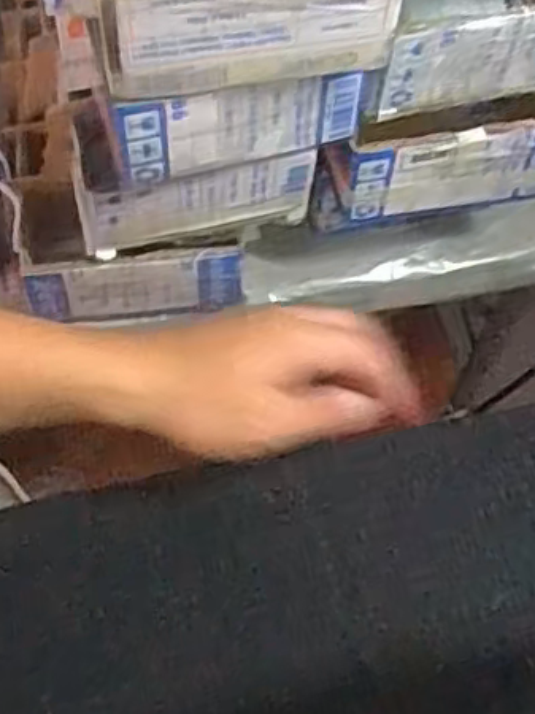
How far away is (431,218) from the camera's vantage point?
75.2 cm

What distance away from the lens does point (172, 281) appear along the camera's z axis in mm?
634

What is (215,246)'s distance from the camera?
2.028 feet

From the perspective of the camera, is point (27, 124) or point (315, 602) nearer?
point (315, 602)

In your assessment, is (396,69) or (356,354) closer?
(356,354)

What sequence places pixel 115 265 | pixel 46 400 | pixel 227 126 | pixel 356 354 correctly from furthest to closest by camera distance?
pixel 115 265
pixel 227 126
pixel 356 354
pixel 46 400

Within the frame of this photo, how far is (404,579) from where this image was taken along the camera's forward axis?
46.0 cm

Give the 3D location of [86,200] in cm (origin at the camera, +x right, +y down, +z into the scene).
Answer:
(-11.5, -9.9, 55.6)

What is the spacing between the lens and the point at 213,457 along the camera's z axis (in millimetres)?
441

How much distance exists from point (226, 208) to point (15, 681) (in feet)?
0.993

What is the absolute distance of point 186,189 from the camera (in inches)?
22.06

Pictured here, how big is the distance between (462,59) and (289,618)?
13.23 inches

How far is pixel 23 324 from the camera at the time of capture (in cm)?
40.7

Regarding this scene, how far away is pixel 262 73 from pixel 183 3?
73 millimetres

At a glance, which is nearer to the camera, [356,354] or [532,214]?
[356,354]

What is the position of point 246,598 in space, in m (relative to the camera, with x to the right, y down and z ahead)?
(-0.011, 0.113, 0.454)

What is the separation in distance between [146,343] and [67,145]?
244 millimetres

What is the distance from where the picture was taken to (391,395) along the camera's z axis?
0.463m

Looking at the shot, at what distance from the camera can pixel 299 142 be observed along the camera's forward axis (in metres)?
0.542

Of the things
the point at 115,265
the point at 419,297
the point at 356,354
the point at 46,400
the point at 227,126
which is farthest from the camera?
the point at 419,297

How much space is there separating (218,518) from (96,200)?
0.208 m

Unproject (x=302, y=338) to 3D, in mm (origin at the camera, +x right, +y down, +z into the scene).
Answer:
(16, -10, 444)

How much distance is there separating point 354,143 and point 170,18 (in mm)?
183
